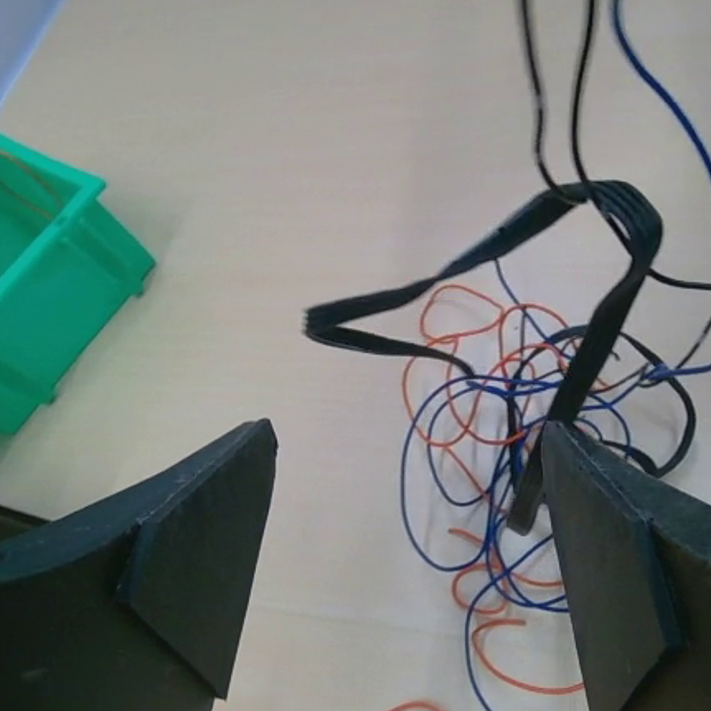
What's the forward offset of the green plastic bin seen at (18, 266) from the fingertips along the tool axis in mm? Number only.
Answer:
188
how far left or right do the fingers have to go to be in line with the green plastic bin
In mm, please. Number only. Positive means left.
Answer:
226
